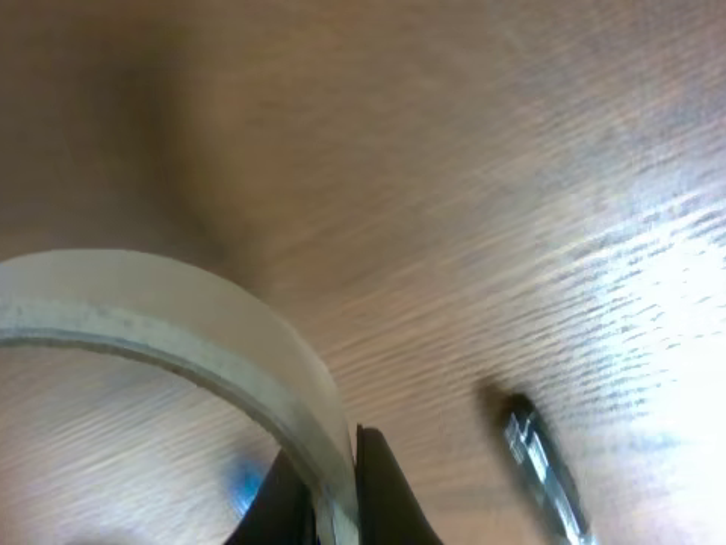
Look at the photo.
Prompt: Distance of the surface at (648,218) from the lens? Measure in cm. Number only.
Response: 11.6

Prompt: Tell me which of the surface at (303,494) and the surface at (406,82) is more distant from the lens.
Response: surface at (406,82)

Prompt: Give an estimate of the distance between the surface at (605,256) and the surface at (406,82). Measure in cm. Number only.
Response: 6.3

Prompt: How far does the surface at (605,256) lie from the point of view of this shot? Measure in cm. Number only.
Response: 12.0

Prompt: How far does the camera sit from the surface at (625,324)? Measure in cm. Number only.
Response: 12.7

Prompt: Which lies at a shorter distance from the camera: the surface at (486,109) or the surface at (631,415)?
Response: surface at (486,109)

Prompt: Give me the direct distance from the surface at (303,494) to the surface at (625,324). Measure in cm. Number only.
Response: 9.6

